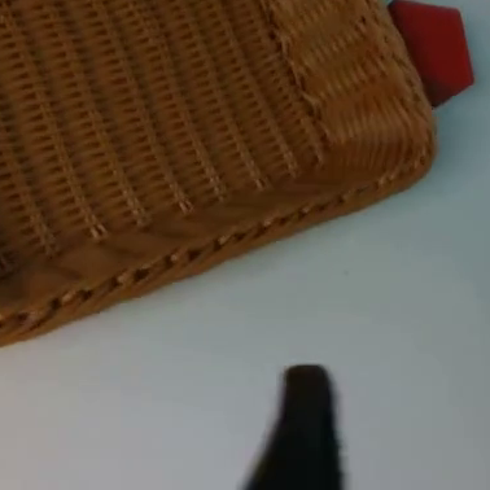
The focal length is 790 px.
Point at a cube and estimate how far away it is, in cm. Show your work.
Position in the image: (432, 49)
Edges: (420, 3), (460, 92)
Size in pixels = √((460 − 420)² + (92 − 3)²) = 98 px
Real size ≈ 6.2 cm
Distance = focal length × real size / size in pixels = 790 × 6.2 / 98 = 50.0 cm
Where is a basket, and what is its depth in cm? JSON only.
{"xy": [135, 263], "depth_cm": 34.0}
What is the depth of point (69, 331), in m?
0.385
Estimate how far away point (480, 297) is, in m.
0.491
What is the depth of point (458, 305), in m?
0.482
